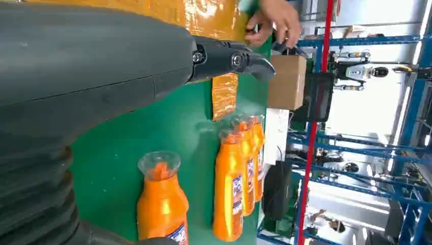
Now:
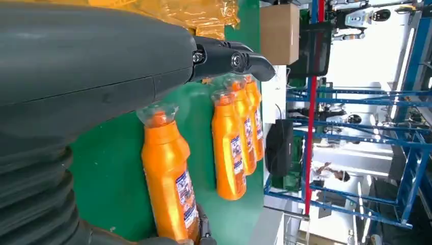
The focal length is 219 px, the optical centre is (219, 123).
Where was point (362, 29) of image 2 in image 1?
[362, 82]
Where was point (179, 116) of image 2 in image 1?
[185, 151]
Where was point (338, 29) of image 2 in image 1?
[338, 80]
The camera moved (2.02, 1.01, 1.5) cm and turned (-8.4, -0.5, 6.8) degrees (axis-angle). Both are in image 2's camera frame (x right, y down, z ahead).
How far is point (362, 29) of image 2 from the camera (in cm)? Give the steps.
In image 1: (362, 82)
Lens distortion: small
Without the rotation = (362, 82) rotated by (8.4, 0.5, -6.8) degrees = (363, 29)
Parallax in x = 363 - 362 = 1 px, too small to triangulate
Depth by eye ≈ 301.2 cm
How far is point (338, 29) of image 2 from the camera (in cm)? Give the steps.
In image 1: (338, 80)
Lens distortion: small
Without the rotation = (338, 80) rotated by (8.4, 0.5, -6.8) degrees = (338, 30)
Parallax in y = 30 - 29 = 1 px, too small to triangulate
Depth by eye ≈ 322.3 cm
